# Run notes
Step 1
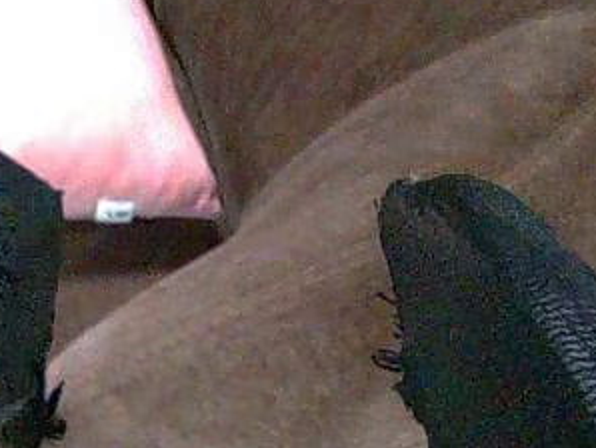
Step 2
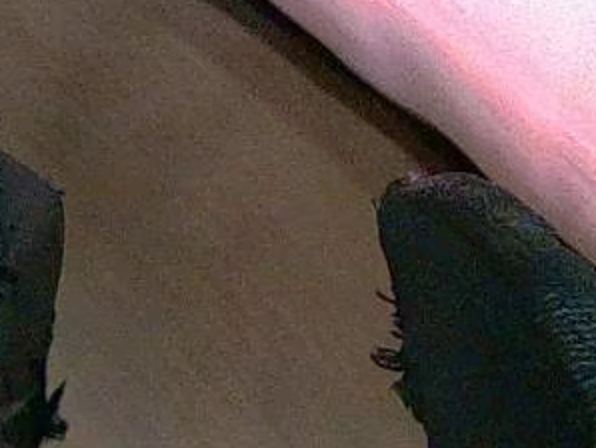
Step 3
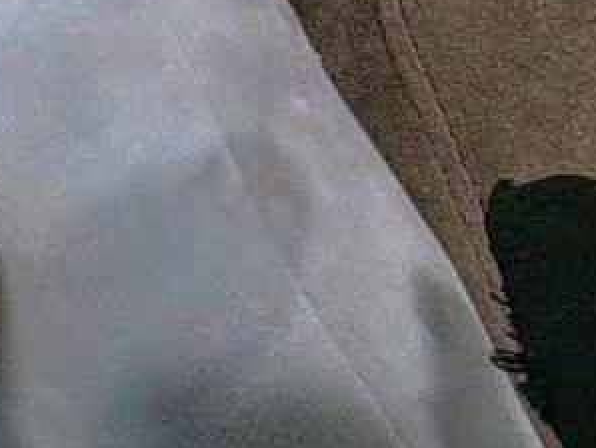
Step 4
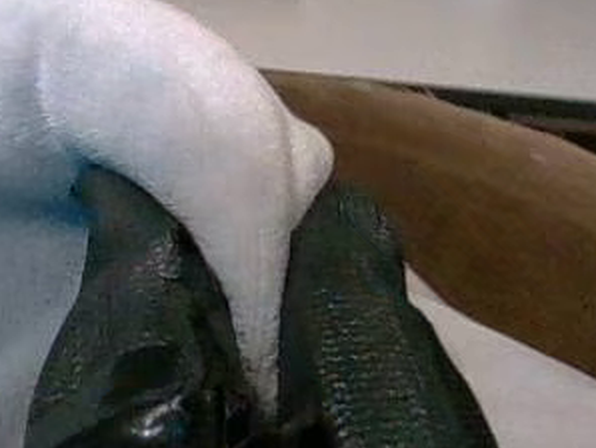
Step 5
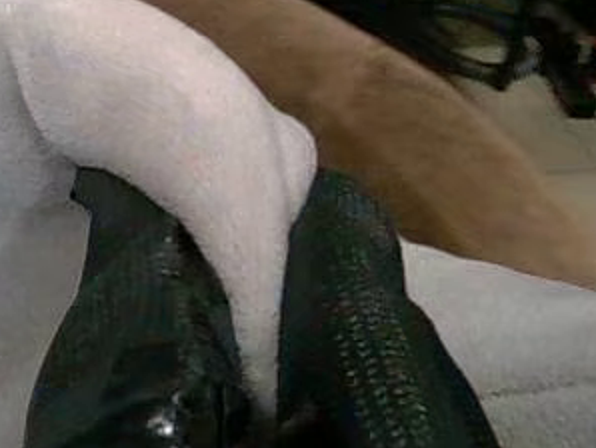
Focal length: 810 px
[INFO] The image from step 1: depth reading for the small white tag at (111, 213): 557 mm.
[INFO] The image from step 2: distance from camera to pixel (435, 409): 95 mm.
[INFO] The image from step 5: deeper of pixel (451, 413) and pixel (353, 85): Pixel (353, 85).
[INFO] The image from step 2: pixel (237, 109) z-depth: 413 mm.
